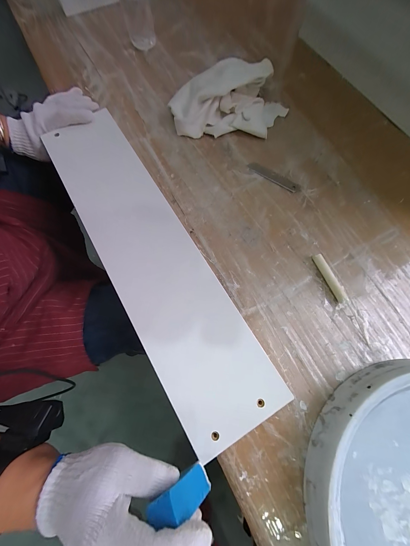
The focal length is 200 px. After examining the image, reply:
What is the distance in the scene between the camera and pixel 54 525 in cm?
16.7

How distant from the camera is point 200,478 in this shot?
20.3 cm

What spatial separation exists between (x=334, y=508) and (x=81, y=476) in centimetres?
24.0

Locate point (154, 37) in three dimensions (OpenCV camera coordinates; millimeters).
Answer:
(-109, -517, 434)

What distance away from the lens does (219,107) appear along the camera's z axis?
356mm

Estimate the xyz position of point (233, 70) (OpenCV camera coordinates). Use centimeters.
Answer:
(4.8, -34.3, 33.6)

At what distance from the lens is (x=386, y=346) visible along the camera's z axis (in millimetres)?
264

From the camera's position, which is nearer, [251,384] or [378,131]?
[251,384]

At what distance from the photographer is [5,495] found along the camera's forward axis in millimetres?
183

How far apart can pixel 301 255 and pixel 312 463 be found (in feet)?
0.832

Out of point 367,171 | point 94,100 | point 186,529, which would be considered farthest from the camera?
point 94,100

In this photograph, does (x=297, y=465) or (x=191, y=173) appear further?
(x=191, y=173)

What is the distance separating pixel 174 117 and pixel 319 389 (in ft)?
1.589

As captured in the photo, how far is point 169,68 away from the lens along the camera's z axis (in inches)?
16.10

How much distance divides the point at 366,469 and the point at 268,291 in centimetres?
21.2

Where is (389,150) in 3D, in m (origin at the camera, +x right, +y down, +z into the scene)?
(0.328, -0.218, 0.353)

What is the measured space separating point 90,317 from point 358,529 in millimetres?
414

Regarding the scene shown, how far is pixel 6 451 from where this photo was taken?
8.32 inches

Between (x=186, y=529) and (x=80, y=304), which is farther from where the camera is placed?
(x=80, y=304)

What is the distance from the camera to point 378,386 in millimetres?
220

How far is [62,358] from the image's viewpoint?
12.70 inches

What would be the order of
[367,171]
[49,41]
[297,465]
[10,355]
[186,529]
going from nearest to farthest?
[186,529], [297,465], [10,355], [367,171], [49,41]

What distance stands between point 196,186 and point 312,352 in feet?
1.000
